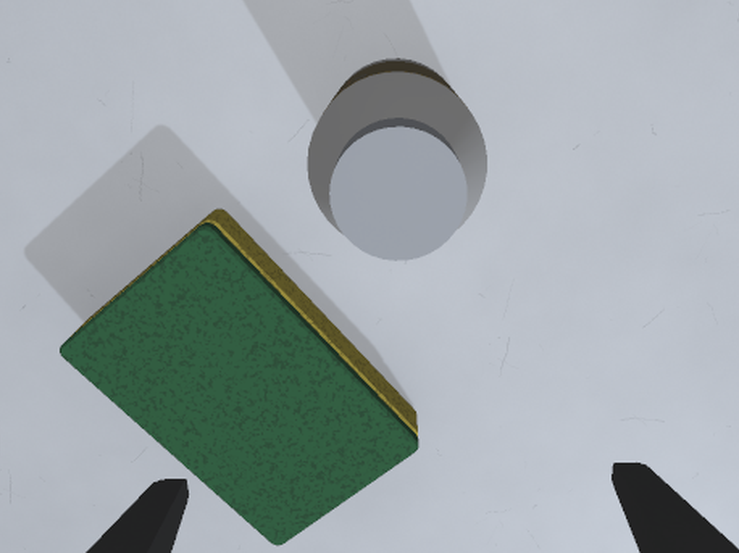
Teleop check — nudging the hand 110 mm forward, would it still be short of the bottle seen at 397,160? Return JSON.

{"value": false}

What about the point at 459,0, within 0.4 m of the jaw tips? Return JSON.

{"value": true}

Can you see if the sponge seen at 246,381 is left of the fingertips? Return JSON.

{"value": true}

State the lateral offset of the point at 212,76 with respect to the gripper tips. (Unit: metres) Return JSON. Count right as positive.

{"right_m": -0.060}

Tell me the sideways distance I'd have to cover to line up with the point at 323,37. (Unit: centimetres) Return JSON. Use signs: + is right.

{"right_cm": -2.2}

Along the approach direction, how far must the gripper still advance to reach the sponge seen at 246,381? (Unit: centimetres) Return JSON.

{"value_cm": 11.7}

